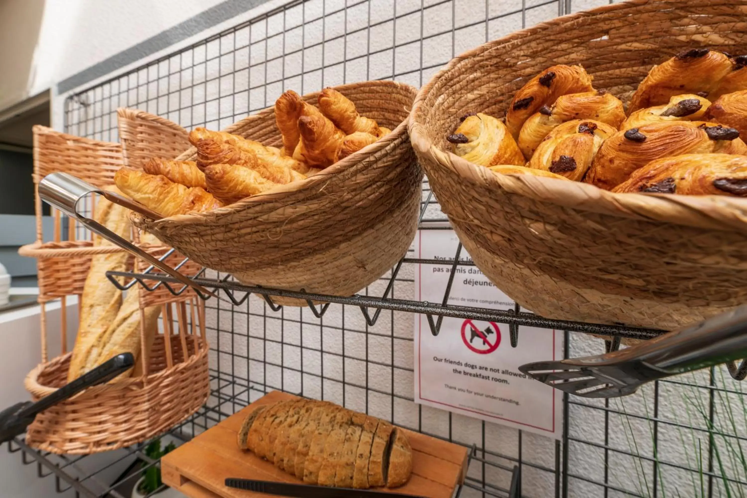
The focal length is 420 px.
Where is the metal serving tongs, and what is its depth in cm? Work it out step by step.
Location: (78, 190)
Endpoints: (45, 177), (219, 298)
Apparent span = sqrt((219 - 45)^2 + (298 - 177)^2) = 212 px
Physical span ≈ 19.0 cm
Depth = focal length * physical span / apparent span = 420 * 19.0 / 212 = 37.6 cm
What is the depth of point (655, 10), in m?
0.40
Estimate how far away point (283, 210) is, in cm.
34.8
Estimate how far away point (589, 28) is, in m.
0.42
